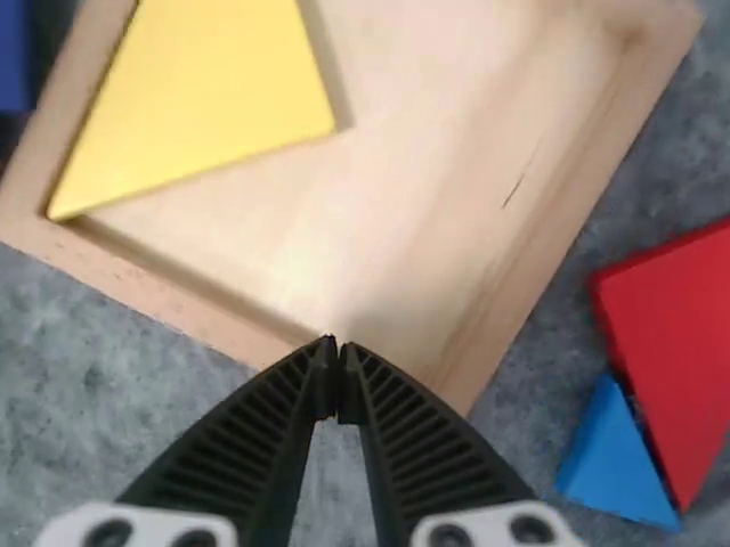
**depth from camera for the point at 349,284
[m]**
0.128 m.

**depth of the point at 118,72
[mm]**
Approximately 112 mm.

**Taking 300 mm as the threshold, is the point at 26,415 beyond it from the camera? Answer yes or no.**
no

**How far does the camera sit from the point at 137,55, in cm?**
Around 11.2 cm.

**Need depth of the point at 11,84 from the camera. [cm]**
The point at 11,84 sits about 10.8 cm away.

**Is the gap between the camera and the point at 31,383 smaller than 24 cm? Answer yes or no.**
yes

